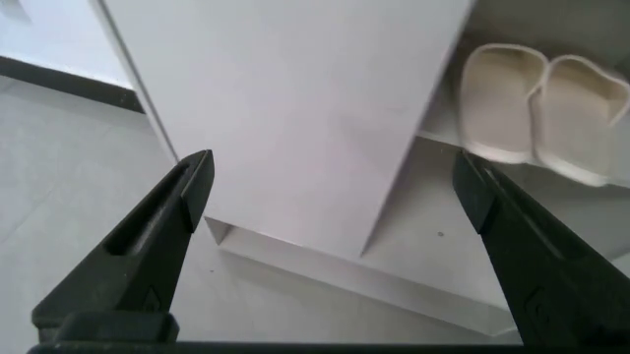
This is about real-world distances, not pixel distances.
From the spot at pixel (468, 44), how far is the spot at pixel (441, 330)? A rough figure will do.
approx 44 cm
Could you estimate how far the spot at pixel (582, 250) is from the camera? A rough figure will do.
It's roughly 8 cm from the lens.
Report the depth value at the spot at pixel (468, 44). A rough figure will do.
The spot at pixel (468, 44) sits about 37 cm away.
